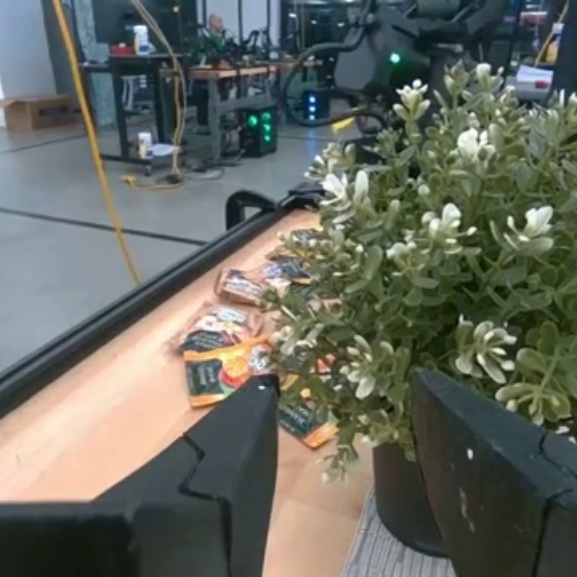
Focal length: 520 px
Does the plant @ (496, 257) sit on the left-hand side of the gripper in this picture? no
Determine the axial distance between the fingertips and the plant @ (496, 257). 62 millimeters
